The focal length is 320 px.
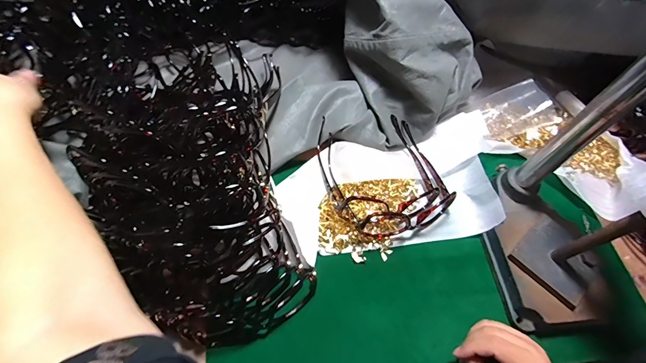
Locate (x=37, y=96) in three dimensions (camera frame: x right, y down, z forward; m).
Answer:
(-0.281, -0.084, 0.316)

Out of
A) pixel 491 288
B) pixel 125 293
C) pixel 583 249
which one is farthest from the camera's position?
pixel 491 288

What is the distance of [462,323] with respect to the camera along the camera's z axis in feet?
1.204

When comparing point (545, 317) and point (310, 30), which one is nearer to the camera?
point (545, 317)

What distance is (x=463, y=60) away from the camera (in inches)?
18.02

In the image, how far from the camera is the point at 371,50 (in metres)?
0.427

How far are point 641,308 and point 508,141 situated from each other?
259mm

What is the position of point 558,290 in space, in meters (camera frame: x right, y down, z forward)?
(0.261, 0.121, 0.356)

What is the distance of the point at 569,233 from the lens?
0.396m

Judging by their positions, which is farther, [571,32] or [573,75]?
[573,75]

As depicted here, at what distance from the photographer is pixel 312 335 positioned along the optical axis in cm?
35.4

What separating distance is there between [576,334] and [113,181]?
0.493 meters

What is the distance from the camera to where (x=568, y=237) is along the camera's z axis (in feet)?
1.278

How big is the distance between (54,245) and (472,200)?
0.441m

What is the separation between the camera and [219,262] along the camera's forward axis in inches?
13.54

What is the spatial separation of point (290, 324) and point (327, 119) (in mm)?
269

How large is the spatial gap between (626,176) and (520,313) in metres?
0.272

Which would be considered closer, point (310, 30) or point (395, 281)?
point (395, 281)

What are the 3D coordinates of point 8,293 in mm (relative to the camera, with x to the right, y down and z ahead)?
(-170, 61, 174)

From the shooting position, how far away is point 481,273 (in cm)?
40.0

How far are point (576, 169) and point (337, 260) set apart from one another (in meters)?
0.397

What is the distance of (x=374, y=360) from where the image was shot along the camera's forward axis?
1.116 ft

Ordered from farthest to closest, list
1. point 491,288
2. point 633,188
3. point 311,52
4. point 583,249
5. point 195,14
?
1. point 311,52
2. point 195,14
3. point 633,188
4. point 491,288
5. point 583,249
